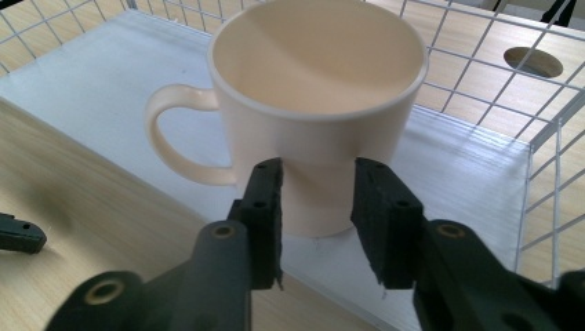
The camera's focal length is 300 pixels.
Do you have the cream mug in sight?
yes
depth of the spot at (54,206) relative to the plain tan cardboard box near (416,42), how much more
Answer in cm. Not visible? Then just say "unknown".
unknown
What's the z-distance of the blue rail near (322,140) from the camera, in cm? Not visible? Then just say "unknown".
unknown
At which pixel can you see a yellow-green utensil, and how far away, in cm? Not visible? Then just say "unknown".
unknown
